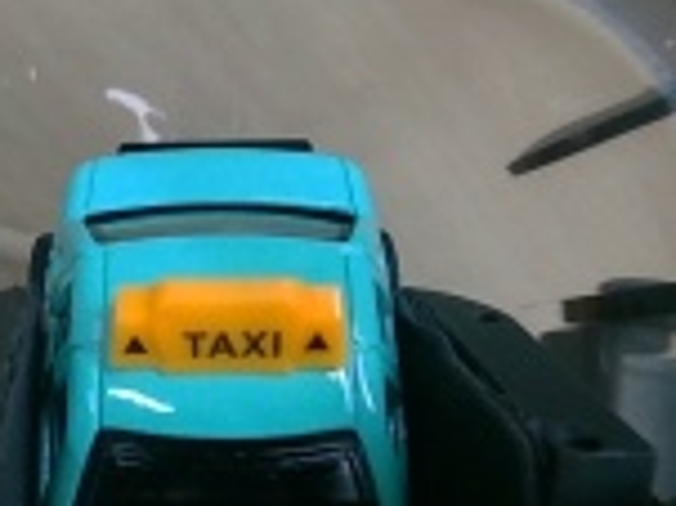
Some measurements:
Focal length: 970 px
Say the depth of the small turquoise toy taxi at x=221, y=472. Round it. 0.08 metres
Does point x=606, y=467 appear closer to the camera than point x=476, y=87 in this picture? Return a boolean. true
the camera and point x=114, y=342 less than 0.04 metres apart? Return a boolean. false
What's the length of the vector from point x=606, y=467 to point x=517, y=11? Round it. 0.20 metres
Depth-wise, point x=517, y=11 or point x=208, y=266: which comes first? point x=208, y=266
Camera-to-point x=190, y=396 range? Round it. 0.08 metres
